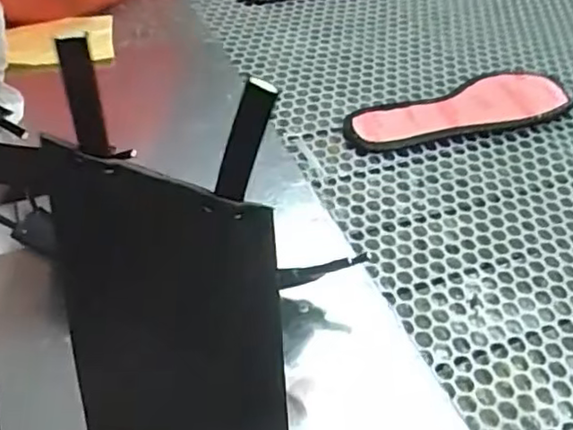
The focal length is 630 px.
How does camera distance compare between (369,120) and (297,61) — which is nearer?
(369,120)

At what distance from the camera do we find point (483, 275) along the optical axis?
1.594 feet

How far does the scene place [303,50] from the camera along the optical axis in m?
0.732

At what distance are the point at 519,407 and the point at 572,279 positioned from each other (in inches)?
5.12

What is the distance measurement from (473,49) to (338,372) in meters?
0.497

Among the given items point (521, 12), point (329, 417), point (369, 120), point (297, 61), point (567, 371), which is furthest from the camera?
point (521, 12)

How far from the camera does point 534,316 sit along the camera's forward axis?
0.458 m

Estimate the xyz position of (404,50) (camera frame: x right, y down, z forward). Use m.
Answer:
(0.140, -0.195, 0.741)

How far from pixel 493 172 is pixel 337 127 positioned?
15.4cm

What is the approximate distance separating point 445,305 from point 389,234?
0.257 ft

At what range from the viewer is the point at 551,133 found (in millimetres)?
614

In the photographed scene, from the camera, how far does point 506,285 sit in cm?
47.9

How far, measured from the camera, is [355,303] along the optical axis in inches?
17.28

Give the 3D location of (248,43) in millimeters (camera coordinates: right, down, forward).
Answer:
(-43, -194, 713)

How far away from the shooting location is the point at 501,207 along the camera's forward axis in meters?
0.542

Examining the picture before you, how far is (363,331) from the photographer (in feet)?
1.407

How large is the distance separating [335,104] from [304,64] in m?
0.093

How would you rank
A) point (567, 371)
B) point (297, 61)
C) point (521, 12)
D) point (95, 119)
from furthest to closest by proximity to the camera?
point (521, 12) > point (297, 61) > point (567, 371) > point (95, 119)

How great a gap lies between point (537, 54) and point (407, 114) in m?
0.239

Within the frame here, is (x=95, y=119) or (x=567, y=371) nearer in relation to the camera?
(x=95, y=119)

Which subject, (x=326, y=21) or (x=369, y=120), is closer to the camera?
(x=369, y=120)

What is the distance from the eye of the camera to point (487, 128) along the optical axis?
0.610 meters

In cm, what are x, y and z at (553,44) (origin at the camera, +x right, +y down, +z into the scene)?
(32.7, -20.9, 75.7)
